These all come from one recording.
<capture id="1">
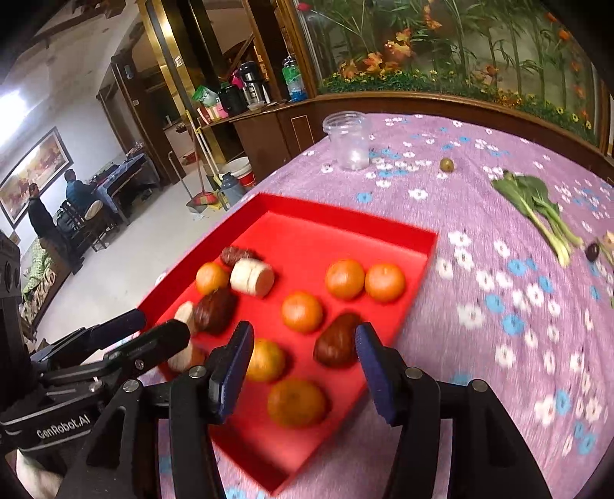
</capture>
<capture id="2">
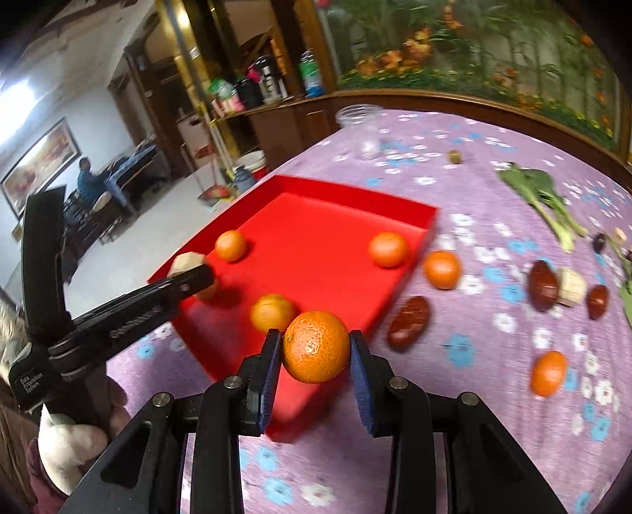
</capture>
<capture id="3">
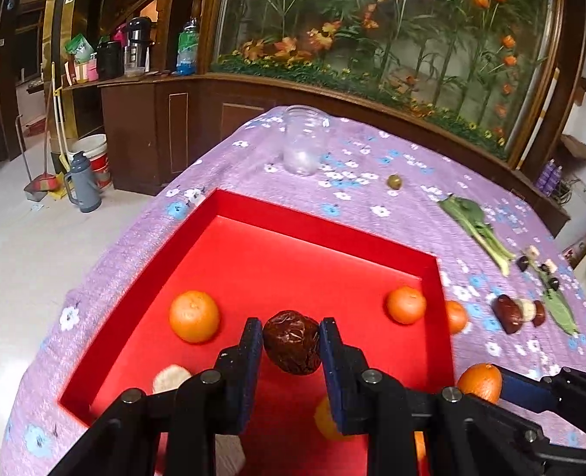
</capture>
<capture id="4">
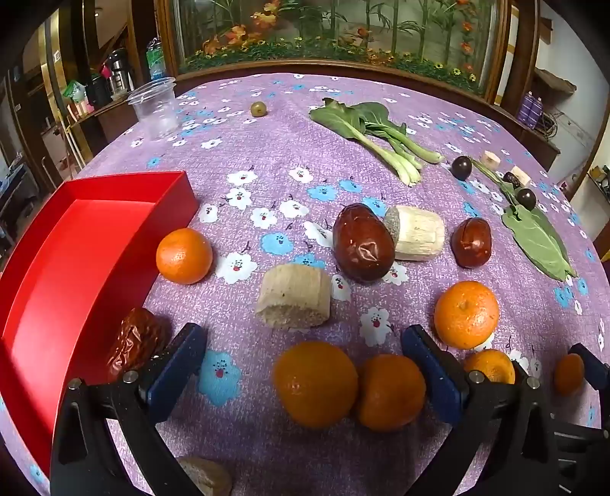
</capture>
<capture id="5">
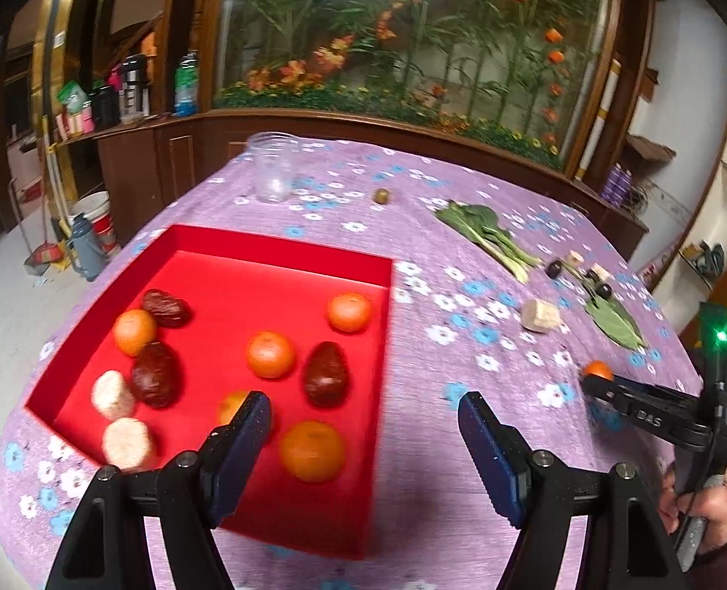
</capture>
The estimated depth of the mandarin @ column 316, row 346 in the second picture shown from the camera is 3.9 inches.
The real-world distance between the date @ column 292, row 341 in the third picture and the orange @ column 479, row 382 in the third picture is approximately 4.3 inches.
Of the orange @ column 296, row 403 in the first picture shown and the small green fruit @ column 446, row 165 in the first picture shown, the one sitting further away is the small green fruit.
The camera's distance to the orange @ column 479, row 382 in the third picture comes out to 4.1 inches.
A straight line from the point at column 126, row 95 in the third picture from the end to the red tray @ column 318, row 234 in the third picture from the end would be 56.1 inches long.
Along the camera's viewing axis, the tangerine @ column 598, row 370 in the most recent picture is 8.7 inches out.
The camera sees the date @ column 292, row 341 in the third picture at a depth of 4.5 inches.
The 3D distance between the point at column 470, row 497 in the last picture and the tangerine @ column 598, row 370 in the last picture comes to 7.0 inches.
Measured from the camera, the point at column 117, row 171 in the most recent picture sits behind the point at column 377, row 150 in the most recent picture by 17.4 inches.
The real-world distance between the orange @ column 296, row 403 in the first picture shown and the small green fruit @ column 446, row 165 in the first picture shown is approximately 14.3 inches.
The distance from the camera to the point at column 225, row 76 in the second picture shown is 56.3 inches.
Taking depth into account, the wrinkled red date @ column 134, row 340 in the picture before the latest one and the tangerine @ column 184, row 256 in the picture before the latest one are 2.0 inches apart.
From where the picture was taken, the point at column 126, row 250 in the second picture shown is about 84.4 inches away.
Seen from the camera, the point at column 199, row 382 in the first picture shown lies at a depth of 2.7 inches.
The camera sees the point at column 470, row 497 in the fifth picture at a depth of 6.0 inches.
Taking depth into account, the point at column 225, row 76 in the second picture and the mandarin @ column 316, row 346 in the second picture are 88.4 inches apart.
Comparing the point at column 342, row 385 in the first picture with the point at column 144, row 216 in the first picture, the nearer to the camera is the point at column 342, row 385 in the first picture.
